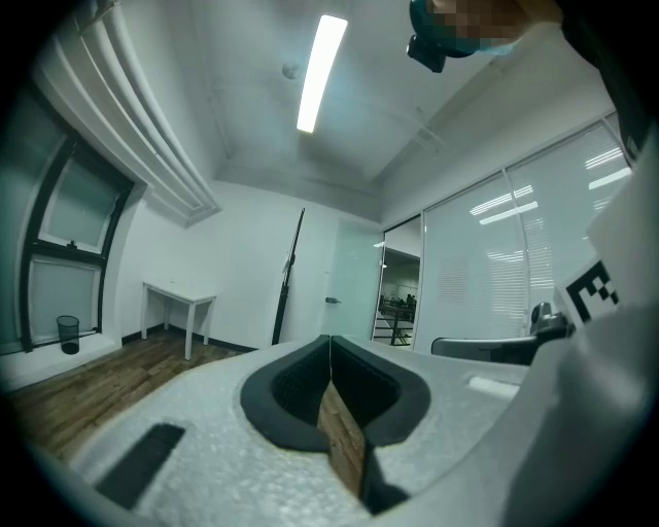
(1) Tell me if the spot at pixel (x=321, y=124) is farther away than the spot at pixel (x=270, y=151).
Solution: no
(2) depth check: the spot at pixel (x=378, y=120) vs the spot at pixel (x=343, y=174), which is farther
Solution: the spot at pixel (x=343, y=174)
(3) what depth is the spot at pixel (x=204, y=351) at
No need to be exact.
Solution: 5 feet
(4) Find the depth of the spot at pixel (x=292, y=292). No need to be exact.
Solution: 7 feet
(5) In this photo, does the spot at pixel (x=330, y=180) lie less than 5.2 feet from the point the shot was taken from?
Solution: no
